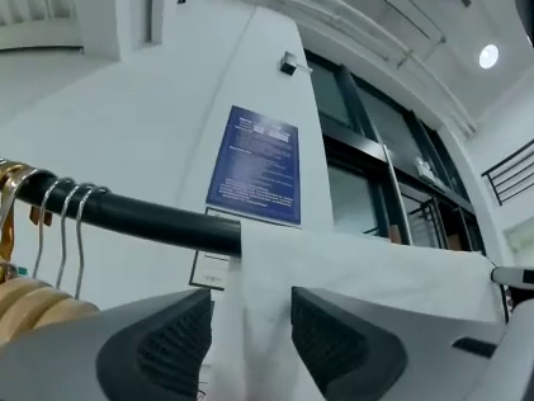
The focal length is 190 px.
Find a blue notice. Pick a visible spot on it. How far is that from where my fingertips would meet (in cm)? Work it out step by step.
Where the fingertips would meet: at (267, 283), depth: about 11.0 cm
Blue notice: at (256, 166), depth: about 63.4 cm
Ahead = object depth - fingertip depth = 63.4 - 11.0 = 52.4 cm
Right of the fingertips: about 0.1 cm
Down from the fingertips: about -14.9 cm
Distance = sqrt(ahead^2 + right^2 + down^2) = sqrt(52.4^2 + 0.1^2 + (-14.9)^2) = 54.5 cm
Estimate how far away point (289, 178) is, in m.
0.661
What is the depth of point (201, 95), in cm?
72.5
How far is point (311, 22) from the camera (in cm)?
208.5
